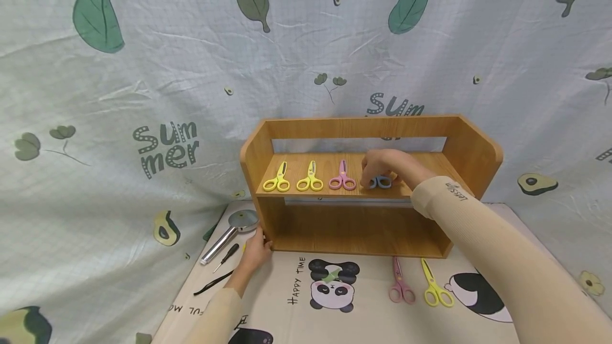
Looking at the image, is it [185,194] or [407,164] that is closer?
[407,164]

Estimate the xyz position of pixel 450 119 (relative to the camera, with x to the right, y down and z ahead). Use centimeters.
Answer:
(34.5, -14.4, 55.5)

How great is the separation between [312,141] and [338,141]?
0.275 ft

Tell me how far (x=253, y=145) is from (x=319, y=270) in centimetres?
41.0

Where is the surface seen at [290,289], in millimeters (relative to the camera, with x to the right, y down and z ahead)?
(-46, 334, 586)

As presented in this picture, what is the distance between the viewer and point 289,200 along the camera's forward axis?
845 millimetres

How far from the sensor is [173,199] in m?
0.54

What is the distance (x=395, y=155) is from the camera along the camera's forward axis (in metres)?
0.39

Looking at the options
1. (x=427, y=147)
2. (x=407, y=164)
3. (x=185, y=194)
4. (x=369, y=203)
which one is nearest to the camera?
(x=407, y=164)

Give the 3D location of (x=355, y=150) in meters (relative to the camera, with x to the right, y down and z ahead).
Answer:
(0.140, -0.073, 0.685)

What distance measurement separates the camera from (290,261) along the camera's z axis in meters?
0.65

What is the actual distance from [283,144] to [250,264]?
0.37 meters

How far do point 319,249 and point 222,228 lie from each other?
324 millimetres

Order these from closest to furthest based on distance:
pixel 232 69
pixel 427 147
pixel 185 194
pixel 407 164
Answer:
pixel 407 164 < pixel 232 69 < pixel 185 194 < pixel 427 147

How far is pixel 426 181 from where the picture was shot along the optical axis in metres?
0.32

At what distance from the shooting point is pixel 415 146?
66.3 cm

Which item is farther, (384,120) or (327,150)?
(327,150)

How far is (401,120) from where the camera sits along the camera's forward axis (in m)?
0.57

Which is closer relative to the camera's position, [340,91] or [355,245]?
[340,91]

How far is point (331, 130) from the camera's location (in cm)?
60.4

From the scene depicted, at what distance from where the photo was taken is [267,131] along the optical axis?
0.60 metres

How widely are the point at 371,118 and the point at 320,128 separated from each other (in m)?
0.13

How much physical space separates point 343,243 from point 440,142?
427 millimetres
